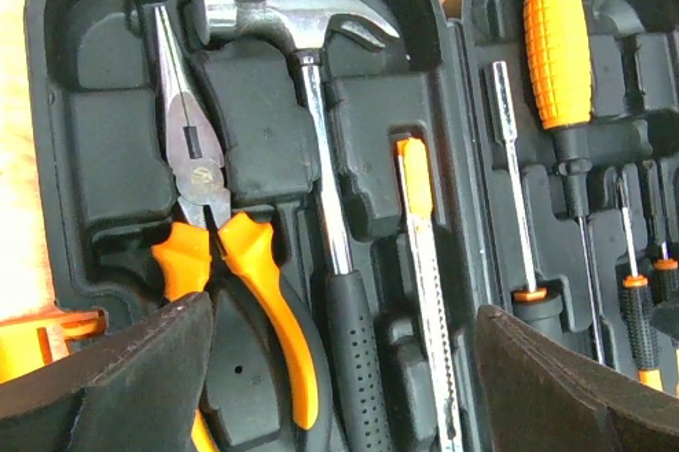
<question>Can you say whether the gripper must move left to come in line with the inner slim screwdriver near <635, 300>, which is not moving? Yes or no?</question>
<answer>no</answer>
<question>Does moving the gripper forward 4.1 cm result in the fingertips stopping short of the inner slim screwdriver near <635, 300>? Yes or no?</question>
<answer>yes</answer>
